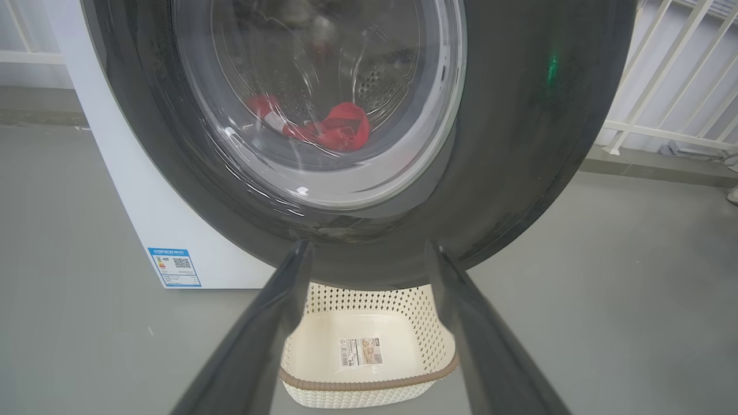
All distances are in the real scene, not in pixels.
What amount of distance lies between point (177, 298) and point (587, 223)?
54.49 inches

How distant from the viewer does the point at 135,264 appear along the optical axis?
56.6 cm

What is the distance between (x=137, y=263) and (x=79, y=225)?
0.625 feet

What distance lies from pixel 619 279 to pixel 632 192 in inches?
32.80

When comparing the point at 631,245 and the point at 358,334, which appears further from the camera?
the point at 631,245

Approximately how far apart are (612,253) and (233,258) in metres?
1.22

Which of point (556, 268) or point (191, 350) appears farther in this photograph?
point (556, 268)

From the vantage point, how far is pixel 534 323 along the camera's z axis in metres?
0.68

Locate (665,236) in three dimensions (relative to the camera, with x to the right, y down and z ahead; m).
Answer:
(1.272, 0.057, 1.154)

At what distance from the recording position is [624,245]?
104.2cm

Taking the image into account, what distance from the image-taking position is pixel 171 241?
0.47 m

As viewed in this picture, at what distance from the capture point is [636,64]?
123.6cm

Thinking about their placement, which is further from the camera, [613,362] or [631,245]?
[631,245]

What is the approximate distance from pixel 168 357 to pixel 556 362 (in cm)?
76.6

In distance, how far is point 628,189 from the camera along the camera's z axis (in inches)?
56.13

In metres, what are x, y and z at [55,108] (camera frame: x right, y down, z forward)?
(-1.061, -0.389, 0.893)

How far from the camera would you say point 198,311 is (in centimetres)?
52.5

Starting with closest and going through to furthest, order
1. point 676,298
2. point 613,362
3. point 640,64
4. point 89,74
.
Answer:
1. point 89,74
2. point 613,362
3. point 676,298
4. point 640,64

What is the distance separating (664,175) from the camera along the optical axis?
1.47m

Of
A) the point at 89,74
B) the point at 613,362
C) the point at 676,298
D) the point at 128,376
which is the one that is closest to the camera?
the point at 89,74

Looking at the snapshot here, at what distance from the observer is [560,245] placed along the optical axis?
981mm

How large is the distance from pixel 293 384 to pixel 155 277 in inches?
15.60

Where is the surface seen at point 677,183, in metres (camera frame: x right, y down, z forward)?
(1.724, -0.219, 1.492)
